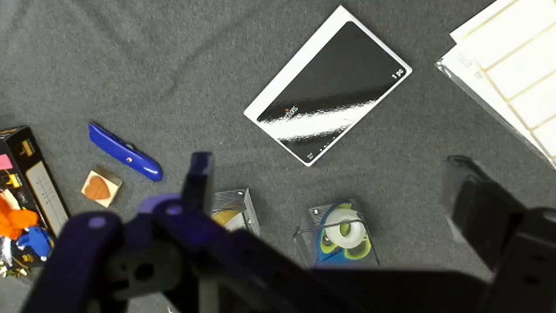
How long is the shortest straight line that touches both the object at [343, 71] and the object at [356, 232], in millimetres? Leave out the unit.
71

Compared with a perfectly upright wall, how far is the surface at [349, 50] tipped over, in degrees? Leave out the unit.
89

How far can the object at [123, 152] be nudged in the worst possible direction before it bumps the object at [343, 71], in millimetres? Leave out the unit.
171

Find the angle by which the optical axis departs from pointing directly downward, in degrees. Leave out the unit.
29

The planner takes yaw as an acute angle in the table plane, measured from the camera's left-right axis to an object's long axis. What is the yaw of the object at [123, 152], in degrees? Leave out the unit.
32

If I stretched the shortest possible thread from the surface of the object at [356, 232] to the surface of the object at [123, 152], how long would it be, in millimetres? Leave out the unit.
266

